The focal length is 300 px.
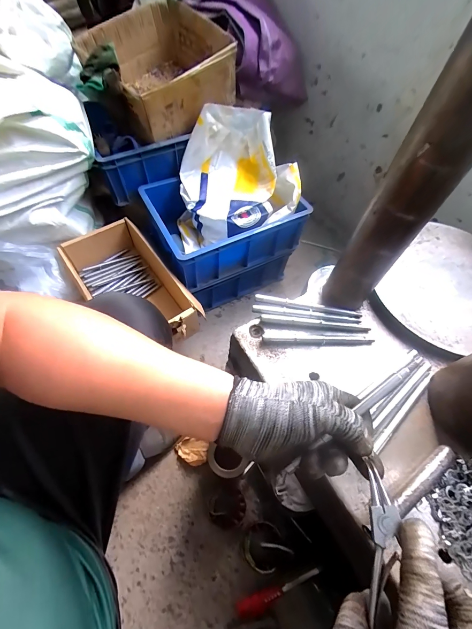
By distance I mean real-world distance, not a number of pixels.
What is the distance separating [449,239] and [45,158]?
83.4 centimetres

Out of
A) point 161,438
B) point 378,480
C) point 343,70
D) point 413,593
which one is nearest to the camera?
point 413,593

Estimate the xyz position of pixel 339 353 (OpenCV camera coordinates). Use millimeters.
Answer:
(149, 56, 431)

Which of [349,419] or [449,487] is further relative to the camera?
[449,487]

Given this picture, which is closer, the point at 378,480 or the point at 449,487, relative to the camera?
the point at 378,480

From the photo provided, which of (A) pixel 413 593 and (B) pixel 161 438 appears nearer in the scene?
(A) pixel 413 593

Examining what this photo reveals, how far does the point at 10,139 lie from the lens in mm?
622

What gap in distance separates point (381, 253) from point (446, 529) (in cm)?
31.4

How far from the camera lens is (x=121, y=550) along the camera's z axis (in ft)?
2.12

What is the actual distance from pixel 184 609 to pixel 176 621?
22 mm

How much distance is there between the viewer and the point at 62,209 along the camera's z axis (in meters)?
0.75

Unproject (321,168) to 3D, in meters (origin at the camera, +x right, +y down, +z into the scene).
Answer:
(0.330, -0.566, 1.154)

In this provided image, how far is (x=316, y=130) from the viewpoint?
110.3 cm

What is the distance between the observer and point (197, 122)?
74.1 cm

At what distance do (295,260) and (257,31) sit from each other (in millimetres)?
656

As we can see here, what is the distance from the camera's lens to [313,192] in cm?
121.1

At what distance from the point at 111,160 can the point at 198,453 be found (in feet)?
2.46

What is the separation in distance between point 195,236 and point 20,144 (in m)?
0.44

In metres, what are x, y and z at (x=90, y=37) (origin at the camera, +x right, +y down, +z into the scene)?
(-0.352, -0.668, 0.720)

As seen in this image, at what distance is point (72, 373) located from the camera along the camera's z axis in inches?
11.16

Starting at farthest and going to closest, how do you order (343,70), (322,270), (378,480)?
(343,70) → (322,270) → (378,480)

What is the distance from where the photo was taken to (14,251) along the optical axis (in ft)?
2.33

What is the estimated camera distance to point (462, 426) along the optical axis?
1.171ft
